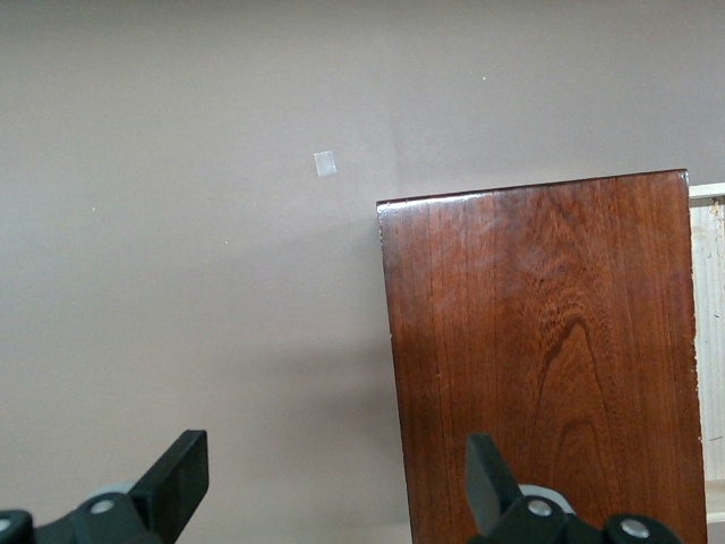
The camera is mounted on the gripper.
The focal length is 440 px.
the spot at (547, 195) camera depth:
36.0 cm
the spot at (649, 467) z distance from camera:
37.7 cm
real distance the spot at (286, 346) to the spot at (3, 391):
40.2 cm
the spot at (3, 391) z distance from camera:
60.6 cm
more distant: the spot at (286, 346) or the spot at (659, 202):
the spot at (286, 346)
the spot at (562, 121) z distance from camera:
56.0 cm
